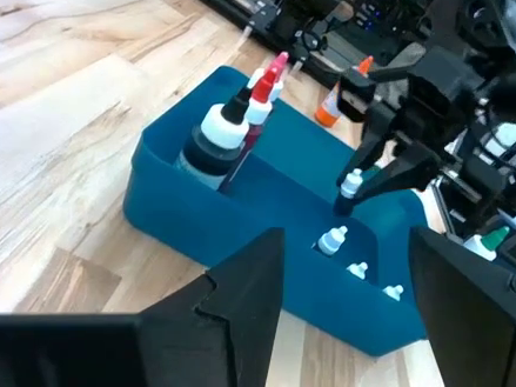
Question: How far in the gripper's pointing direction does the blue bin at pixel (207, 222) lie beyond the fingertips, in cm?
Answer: 12.7 cm

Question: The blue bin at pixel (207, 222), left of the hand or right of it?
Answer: left

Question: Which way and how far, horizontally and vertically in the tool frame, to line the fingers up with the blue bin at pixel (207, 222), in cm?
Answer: left: 8.1 cm; down: 5.6 cm

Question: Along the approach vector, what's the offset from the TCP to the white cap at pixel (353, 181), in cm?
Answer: 21.7 cm

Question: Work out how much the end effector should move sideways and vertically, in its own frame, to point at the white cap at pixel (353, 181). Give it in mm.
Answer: right: 22 mm; down: 61 mm

